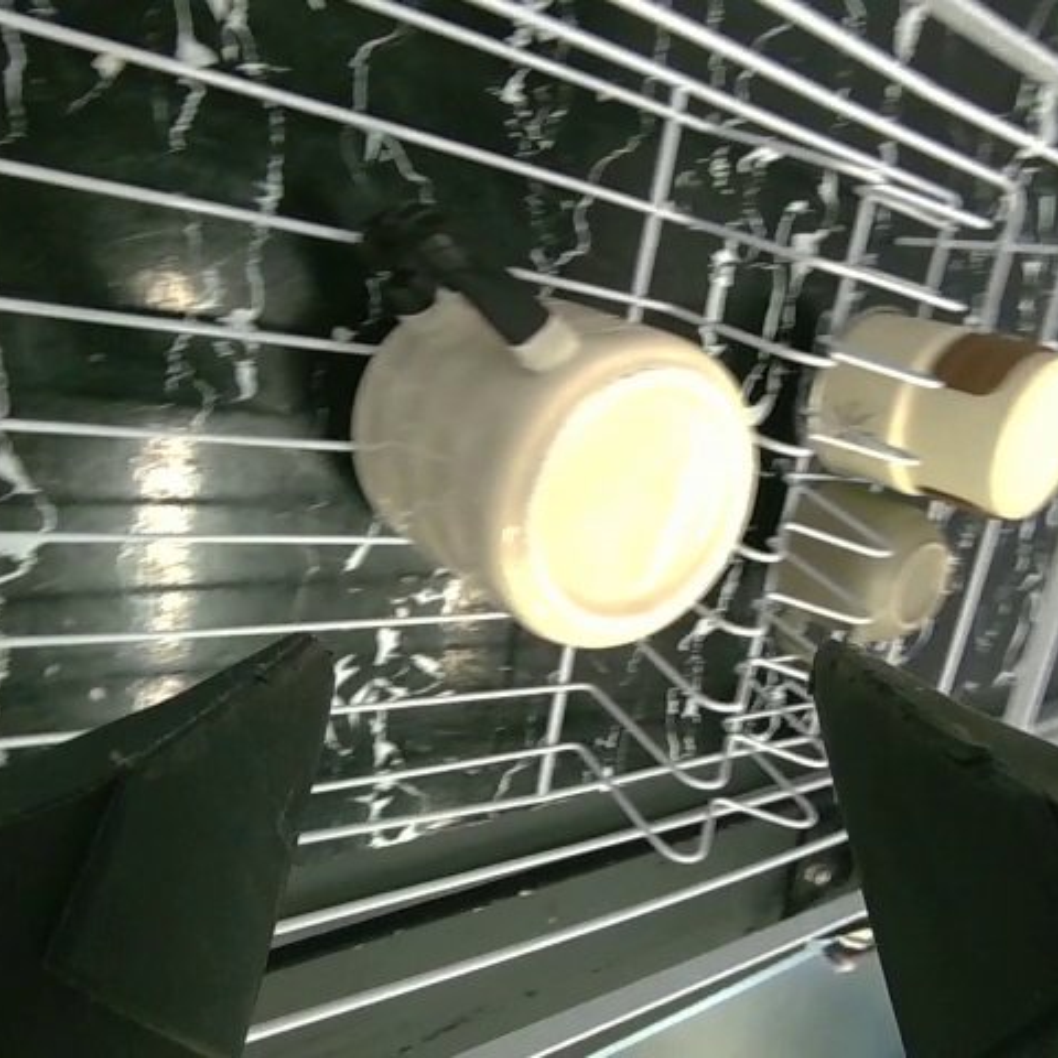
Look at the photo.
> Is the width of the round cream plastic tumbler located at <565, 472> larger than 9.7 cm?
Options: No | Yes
No
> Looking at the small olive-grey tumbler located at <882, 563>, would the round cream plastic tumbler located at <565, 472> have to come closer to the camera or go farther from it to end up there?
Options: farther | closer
farther
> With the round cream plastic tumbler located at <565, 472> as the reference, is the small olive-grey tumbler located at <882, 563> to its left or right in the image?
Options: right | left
right
